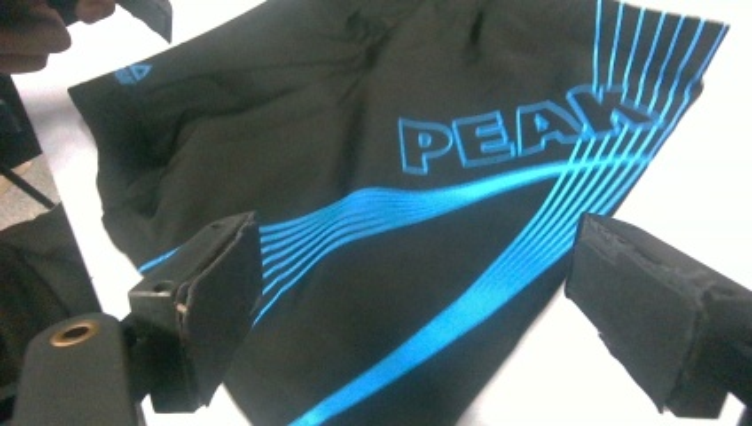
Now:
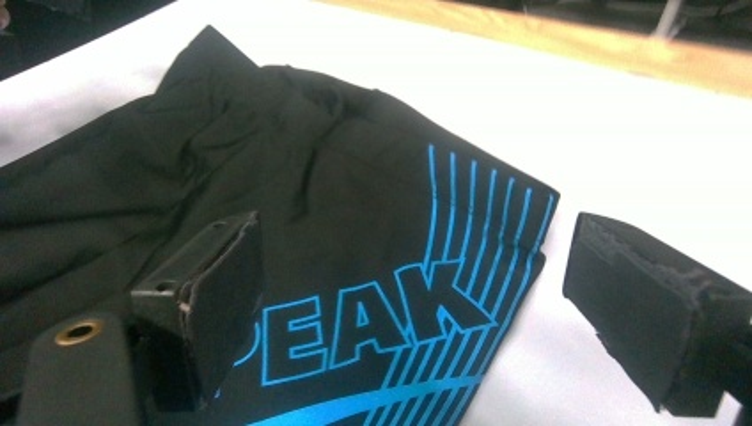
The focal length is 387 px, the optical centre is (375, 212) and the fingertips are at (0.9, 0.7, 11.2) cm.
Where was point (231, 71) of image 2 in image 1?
out of view
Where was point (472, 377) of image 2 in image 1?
[645, 157]
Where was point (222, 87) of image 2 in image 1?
out of view
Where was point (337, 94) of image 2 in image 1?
out of view
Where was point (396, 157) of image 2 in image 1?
[562, 11]
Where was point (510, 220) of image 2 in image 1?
[675, 53]
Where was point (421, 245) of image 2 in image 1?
[588, 77]
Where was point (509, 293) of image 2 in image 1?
[672, 110]
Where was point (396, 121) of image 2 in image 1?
out of view
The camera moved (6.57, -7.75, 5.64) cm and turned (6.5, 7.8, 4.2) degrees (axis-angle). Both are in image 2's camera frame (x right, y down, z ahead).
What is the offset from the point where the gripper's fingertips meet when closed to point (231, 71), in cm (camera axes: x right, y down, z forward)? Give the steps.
Same point in image 1: out of view, so can't triangulate
Depth by eye: about 30.9 cm
Right of the camera = (x - centre x) * depth / focal length = (231 - 375) * 30.9 / 387 = -11.5 cm
Down from the camera = (y - centre y) * depth / focal length = (71 - 212) * 30.9 / 387 = -11.3 cm
From the fingertips = (right, down, depth) - fingertips = (-11.5, -11.3, 30.9) - (0.9, 0.7, 11.2) = (-12.4, -12.0, 19.7) cm
If I closed now, would that point be between the fingertips? no
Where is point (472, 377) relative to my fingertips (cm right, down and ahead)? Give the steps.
Same point in image 1: (645, 157)
Lens distortion: small
Corrected for the turn = (645, 157) rotated by (-6.5, -7.8, -4.2) degrees = (568, 188)
Parallax in y = 188 - 377 = -189 px
Pixels from centre = 188 - 212 = -24 px
Depth = (focal length * move down - pixels from centre * move ahead) / parallax = (387 * (-7.75) - (-24) * 5.64) / (-189) = (-2999.25 - (-135.36)) / (-189) = -2863.89 / (-189) = 15.2 cm
Right of the camera = (x - centre x) * depth / focal length = (472 - 375) * 15.2 / 387 = 3.8 cm
Down from the camera = (y - centre y) * depth / focal length = (377 - 212) * 15.2 / 387 = 6.5 cm
From the fingertips = (right, down, depth) - fingertips = (3.8, 6.5, 15.2) - (0.9, 0.7, 11.2) = (2.9, 5.8, 4.0) cm
If I closed now, would that point be between the fingertips? no
